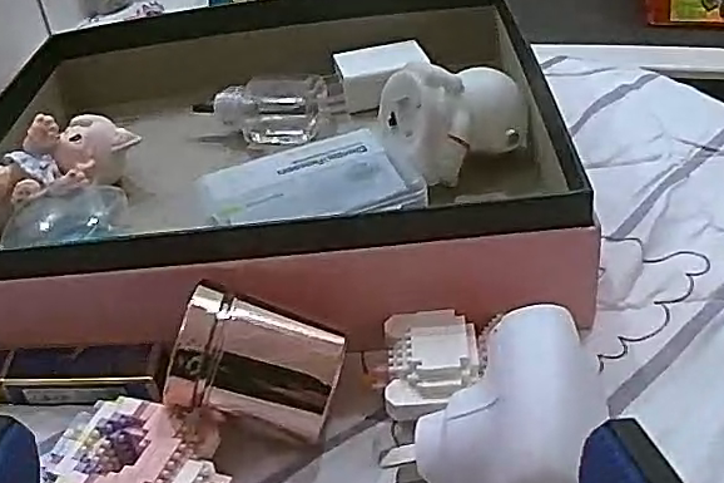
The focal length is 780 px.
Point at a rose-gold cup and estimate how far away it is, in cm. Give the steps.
Position in the image: (253, 361)
Edges: (176, 340), (334, 392)
Span in pixels = sqrt((334 - 176)^2 + (392 - 340)^2) = 166 px
Physical span ≈ 5.2 cm
Depth = focal length * physical span / span in pixels = 780 * 5.2 / 166 = 24.4 cm
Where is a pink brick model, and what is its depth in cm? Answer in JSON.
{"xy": [134, 469], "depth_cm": 22.8}
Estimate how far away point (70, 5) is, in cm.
146.9
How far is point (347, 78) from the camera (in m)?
0.415
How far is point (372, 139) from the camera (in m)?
0.335
